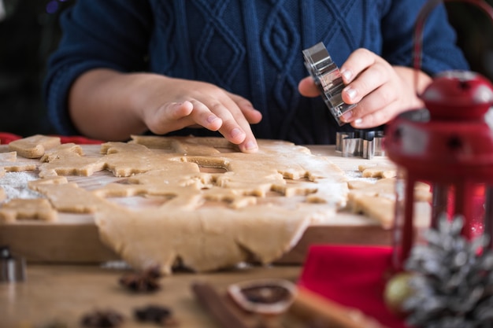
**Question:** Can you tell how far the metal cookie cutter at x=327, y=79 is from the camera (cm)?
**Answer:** roughly 87.8 cm

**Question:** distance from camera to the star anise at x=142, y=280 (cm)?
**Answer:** roughly 63.9 cm

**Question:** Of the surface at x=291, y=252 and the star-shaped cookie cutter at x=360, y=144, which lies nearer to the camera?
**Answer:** the surface at x=291, y=252

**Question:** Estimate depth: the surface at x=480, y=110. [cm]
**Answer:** roughly 60.5 cm

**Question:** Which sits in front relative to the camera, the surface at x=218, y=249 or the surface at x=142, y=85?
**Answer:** the surface at x=218, y=249

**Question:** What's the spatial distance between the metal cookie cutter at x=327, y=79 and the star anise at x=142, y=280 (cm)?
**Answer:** roughly 31.5 cm

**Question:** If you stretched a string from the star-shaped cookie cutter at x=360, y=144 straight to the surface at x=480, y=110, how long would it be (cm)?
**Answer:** roughly 31.9 cm

